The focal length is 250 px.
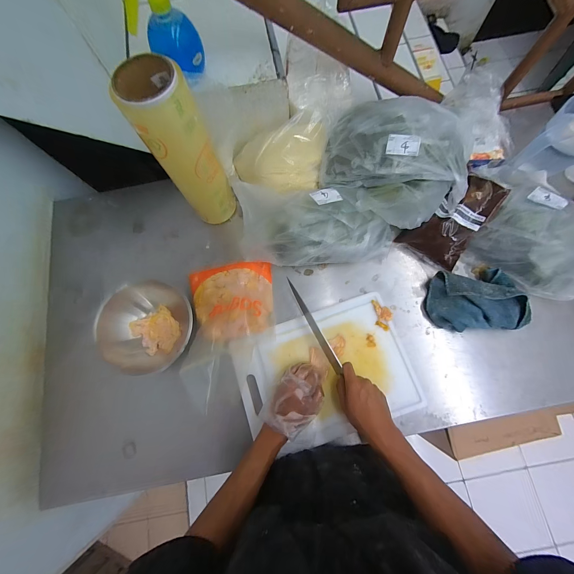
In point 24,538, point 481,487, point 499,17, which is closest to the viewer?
point 24,538

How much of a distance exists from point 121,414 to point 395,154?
777mm

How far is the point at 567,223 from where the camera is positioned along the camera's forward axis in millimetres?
472

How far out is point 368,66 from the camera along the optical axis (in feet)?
1.740

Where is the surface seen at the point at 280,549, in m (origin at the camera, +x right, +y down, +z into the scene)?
(-0.006, 0.262, 0.247)

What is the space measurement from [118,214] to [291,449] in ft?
2.240

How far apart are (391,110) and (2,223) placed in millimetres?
845

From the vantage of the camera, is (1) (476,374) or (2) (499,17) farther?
(2) (499,17)

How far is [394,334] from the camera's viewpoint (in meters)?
0.529

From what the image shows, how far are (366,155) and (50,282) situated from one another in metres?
0.795

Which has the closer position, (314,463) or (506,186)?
(314,463)

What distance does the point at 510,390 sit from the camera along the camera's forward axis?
0.507 meters

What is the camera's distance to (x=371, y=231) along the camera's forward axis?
532mm

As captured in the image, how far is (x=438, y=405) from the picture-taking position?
0.497m

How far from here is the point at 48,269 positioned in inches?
24.08

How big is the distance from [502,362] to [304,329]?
422 mm

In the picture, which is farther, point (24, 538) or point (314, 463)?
point (24, 538)

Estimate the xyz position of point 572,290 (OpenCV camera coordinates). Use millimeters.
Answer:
(562, 7, 489)

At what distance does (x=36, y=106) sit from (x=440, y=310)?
0.887 metres

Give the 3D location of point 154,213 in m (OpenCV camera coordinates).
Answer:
(-0.335, -0.185, 0.628)

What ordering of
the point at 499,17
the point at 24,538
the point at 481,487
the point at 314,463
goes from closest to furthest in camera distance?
the point at 314,463 → the point at 24,538 → the point at 481,487 → the point at 499,17

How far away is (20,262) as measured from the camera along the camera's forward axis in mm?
569

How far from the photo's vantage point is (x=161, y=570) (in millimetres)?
267
